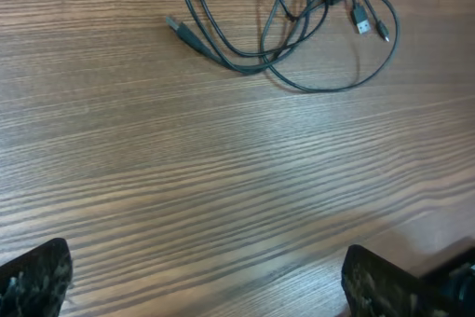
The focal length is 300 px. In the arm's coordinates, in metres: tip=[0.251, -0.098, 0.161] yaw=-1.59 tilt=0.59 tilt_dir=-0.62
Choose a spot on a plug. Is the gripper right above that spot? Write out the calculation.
Plug: at (358, 13)
Going straight down, the gripper lands at: (135, 192)
Offset right in the image: about 0.251 m
Offset up in the image: about 0.202 m
Image right, in the arm's axes = (cos(yaw), sin(yaw)) = (cos(-1.59), sin(-1.59)) = (-0.019, -1.000)
Image up, in the arm's axes = (-sin(yaw), cos(yaw)) = (1.000, -0.019)
Move = offset right * image right + offset up * image up = 0.251 * (-0.019, -1.000) + 0.202 * (1.000, -0.019) = (0.197, -0.255) m
New position = tip + move = (0.251, -0.098) + (0.197, -0.255) = (0.448, -0.353) m
Distance to move = sqrt(0.197^2 + (-0.255)^2) = 0.322 m
Lined up (within 0.02 m)? 0.322 >= 0.02, so no
